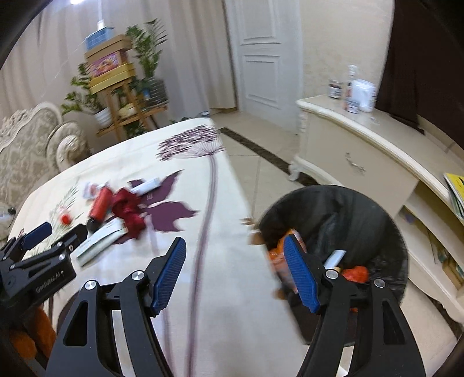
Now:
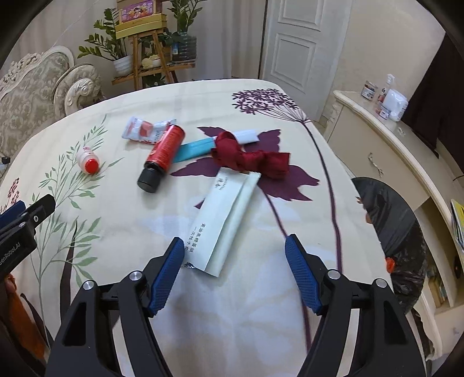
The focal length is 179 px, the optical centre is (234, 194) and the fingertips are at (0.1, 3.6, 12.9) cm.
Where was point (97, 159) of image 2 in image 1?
[68, 215]
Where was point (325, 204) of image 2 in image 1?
[196, 233]
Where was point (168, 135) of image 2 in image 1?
[100, 195]
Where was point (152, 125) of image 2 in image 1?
[97, 187]
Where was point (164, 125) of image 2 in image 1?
[103, 186]
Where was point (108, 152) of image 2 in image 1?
[77, 208]
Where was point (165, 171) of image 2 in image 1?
[101, 220]
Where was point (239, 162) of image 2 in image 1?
[128, 211]
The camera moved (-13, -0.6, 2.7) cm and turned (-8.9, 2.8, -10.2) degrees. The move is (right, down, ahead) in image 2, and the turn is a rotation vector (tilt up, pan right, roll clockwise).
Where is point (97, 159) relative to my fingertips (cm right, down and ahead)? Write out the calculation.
Same point in image 1: (68, 215)
Lens distortion: too large to triangulate
Estimated depth ≈ 15.6 cm
Right of the camera ≈ -15.6 cm
Down from the camera ≈ -4.0 cm
Offset = (right, down, depth) - fingertips = (-15.6, -4.0, 15.6) - (0.1, 3.6, 12.9) = (-15.7, -7.6, 2.7) cm
Between the fingers? no
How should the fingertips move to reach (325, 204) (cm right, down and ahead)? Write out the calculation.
Same point in image 1: (196, 233)
Lens distortion: too large to triangulate
Estimated depth ≈ 14.4 cm
Right of the camera ≈ 8.1 cm
Down from the camera ≈ 0.9 cm
Offset = (right, down, depth) - fingertips = (8.1, 0.9, 14.4) - (0.1, 3.6, 12.9) = (8.0, -2.7, 1.5) cm
Between the fingers? no
